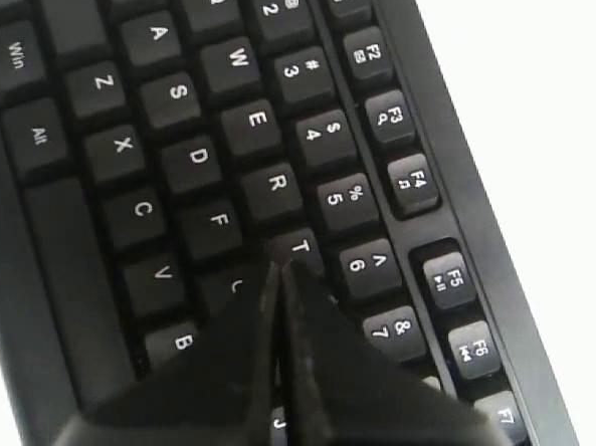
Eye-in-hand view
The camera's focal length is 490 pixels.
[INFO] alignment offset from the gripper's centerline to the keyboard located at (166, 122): Left 3 cm, then up 4 cm.
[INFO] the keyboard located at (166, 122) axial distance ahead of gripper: 4 cm.
